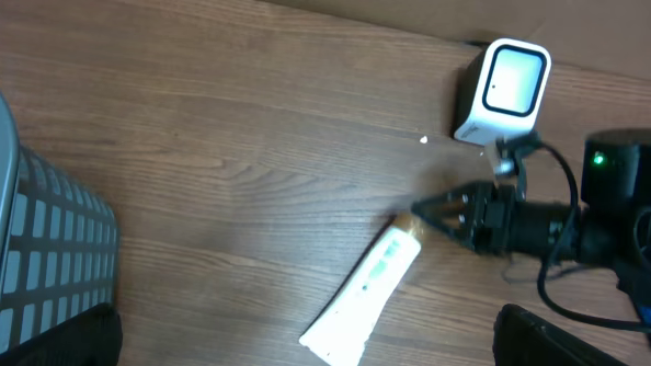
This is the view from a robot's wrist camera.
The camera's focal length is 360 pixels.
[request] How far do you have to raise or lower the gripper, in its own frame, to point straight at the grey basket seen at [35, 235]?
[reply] down: 2.3 in
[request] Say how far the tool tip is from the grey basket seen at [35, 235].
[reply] 9.3 in
